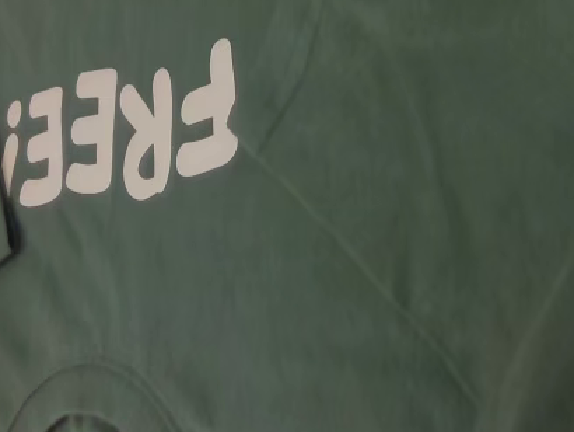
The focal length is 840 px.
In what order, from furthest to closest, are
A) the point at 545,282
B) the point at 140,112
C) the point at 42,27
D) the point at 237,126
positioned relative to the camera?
the point at 42,27, the point at 140,112, the point at 237,126, the point at 545,282

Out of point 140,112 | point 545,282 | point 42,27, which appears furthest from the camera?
point 42,27

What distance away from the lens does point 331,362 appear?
0.855ft

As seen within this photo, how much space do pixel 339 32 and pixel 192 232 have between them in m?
0.095

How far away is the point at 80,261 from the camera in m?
0.372

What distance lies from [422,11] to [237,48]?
0.083 m

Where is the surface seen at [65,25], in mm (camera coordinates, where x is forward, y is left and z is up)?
(399, 103, 88)

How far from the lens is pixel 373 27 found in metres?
0.260

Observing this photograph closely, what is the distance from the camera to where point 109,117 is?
14.38 inches

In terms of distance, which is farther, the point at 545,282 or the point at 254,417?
the point at 254,417

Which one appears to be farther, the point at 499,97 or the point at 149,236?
the point at 149,236

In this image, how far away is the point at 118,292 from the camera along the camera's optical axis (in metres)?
0.349

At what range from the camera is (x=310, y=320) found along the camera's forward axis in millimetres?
269

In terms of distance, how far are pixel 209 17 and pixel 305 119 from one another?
0.070 metres

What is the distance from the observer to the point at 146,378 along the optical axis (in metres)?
0.328

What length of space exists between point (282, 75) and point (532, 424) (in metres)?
0.142

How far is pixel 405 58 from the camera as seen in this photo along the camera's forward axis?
25.0 centimetres

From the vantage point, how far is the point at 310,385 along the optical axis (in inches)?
10.47

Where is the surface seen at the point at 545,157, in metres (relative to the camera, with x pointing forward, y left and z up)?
(0.209, -0.064, 0.014)

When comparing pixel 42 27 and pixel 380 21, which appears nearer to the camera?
pixel 380 21

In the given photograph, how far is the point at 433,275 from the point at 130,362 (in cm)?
15.0

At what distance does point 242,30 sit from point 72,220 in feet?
0.420

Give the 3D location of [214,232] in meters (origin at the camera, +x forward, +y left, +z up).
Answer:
(0.308, 0.026, -0.006)
